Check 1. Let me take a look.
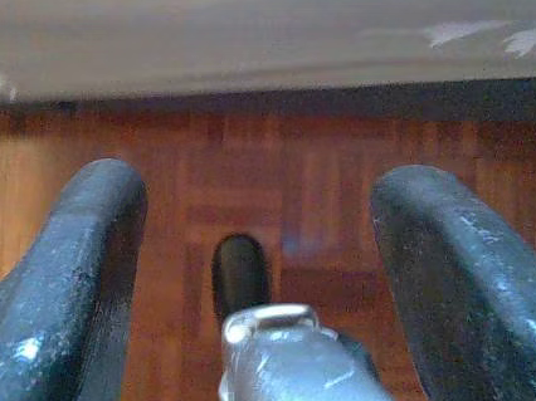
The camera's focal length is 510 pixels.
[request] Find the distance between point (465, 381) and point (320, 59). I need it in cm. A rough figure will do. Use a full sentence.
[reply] A straight line from point (465, 381) to point (320, 59) would be 34 cm long.
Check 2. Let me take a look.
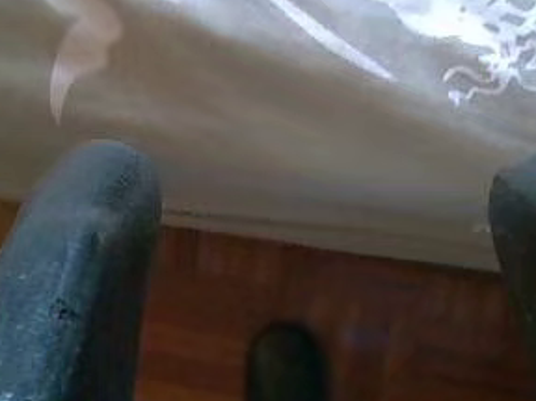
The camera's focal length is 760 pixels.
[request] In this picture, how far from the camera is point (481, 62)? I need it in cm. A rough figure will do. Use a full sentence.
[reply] The depth of point (481, 62) is 26 cm.
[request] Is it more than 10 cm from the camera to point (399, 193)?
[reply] yes
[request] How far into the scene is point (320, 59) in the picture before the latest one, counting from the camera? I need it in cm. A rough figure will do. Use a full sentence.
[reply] Point (320, 59) in the picture before the latest one appears at a camera distance of 38 cm.
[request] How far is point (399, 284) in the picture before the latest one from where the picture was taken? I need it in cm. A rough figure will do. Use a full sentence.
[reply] The distance between the lens and point (399, 284) in the picture before the latest one is 10 cm.
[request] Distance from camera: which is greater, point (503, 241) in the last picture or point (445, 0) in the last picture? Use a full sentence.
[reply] Seen from the camera, of point (503, 241) in the last picture and point (445, 0) in the last picture the further one is point (445, 0) in the last picture.
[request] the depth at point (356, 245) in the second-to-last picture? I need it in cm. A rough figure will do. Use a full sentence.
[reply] Relative to the camera, point (356, 245) in the second-to-last picture sits at a depth of 69 cm.
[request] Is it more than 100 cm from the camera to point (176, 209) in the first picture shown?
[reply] no
